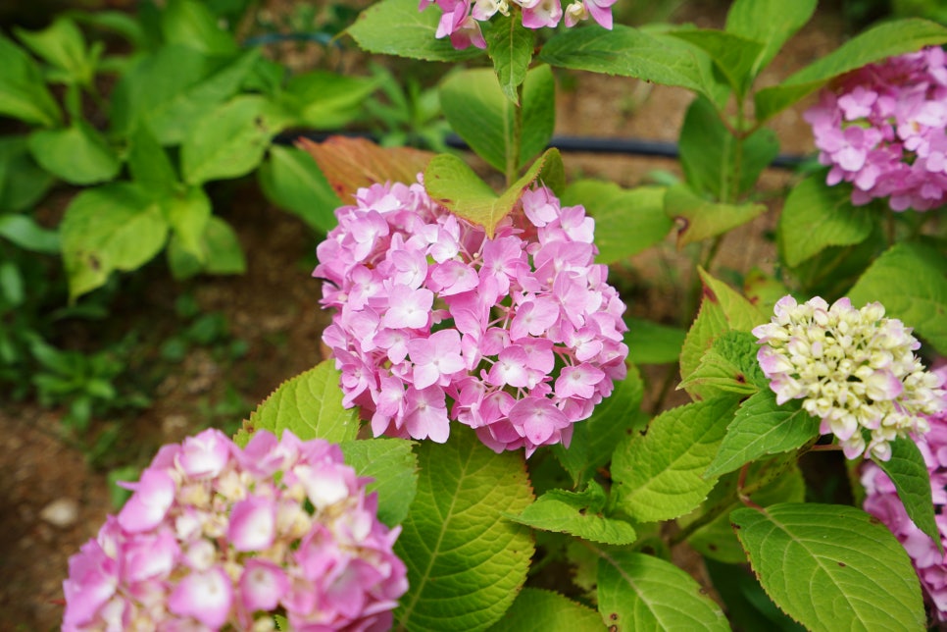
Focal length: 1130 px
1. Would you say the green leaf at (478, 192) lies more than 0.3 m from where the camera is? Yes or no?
yes
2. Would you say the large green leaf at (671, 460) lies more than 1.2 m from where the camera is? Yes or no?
no
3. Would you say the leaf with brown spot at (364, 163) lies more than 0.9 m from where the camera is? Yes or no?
no
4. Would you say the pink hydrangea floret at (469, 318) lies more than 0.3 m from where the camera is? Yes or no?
yes
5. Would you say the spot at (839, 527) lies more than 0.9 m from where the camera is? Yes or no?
no
